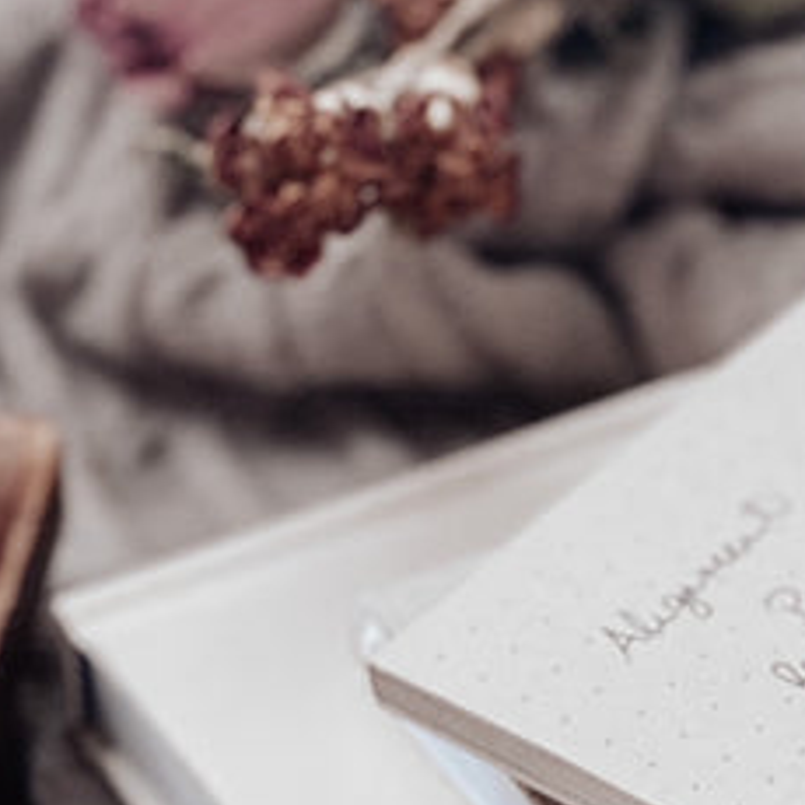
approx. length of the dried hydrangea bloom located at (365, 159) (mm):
44
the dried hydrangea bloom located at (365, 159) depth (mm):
560
